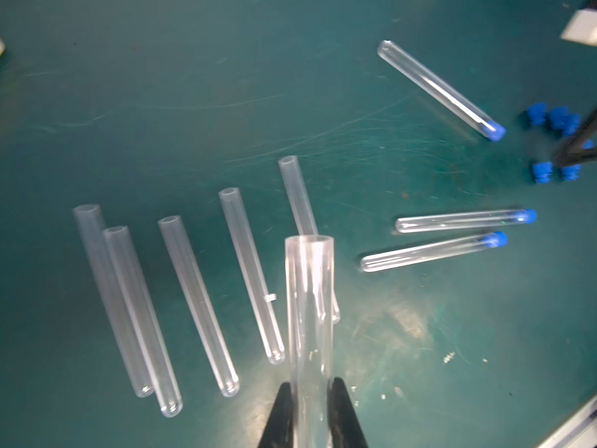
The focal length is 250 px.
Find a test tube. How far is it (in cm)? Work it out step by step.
Pixel: (402, 61)
Edge pixels: (379, 44), (501, 137)
Size in pixels = √((501 − 379)² + (137 − 44)²) = 153 px
Physical size ≈ 16.3 cm
Distance from the camera = focal length × physical size ÷ size in pixels = 250 × 16.3 ÷ 153 = 26.6 cm
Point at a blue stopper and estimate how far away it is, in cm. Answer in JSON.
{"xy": [494, 240], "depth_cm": 27.0}
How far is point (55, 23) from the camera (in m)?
0.211
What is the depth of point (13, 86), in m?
0.202
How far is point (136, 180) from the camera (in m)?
0.213
